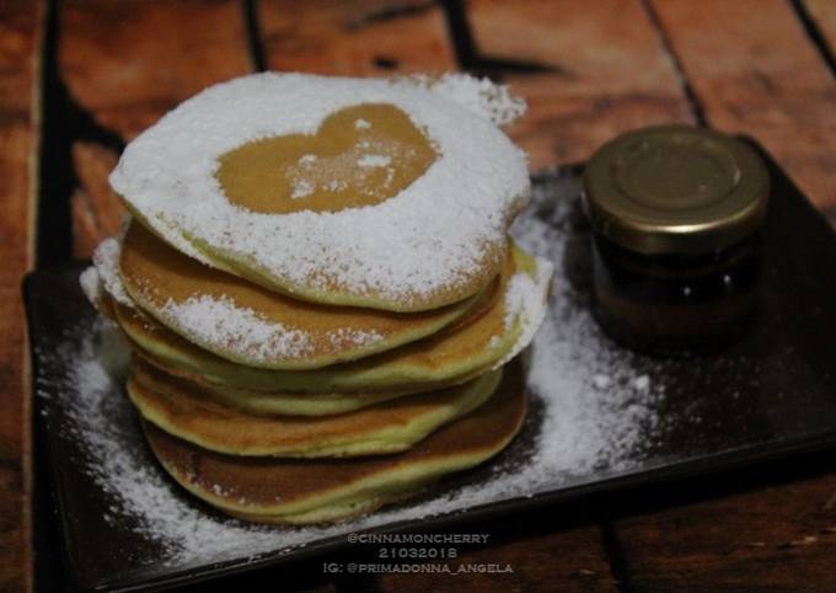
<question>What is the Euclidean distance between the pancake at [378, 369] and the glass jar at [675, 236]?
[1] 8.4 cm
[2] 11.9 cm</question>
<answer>1</answer>
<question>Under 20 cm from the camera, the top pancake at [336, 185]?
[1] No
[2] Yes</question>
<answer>1</answer>
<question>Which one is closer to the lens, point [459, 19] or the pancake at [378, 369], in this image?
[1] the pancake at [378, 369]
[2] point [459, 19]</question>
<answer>1</answer>
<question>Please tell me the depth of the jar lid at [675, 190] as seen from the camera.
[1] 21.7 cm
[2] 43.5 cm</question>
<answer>2</answer>
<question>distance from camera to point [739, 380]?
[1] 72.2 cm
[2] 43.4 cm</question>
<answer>2</answer>
